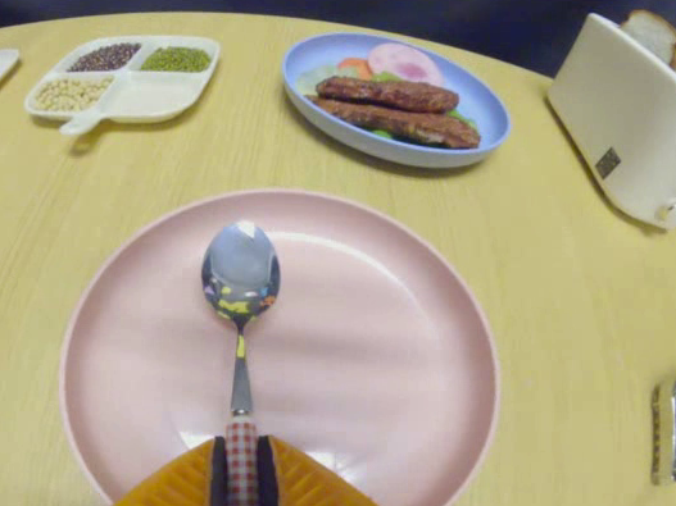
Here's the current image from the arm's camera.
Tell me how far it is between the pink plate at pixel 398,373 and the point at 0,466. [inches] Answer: 8.5 inches
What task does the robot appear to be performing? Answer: The gripper appears to be picking up a spoon from a plate or placing it there.
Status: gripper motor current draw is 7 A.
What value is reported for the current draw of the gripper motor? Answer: 7 A
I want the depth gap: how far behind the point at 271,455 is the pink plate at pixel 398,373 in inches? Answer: 3.2 inches
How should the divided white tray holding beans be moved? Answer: It should be kept level and moved slowly so that the beans do not spill.
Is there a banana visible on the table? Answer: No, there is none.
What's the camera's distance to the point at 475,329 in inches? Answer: 8.3 inches
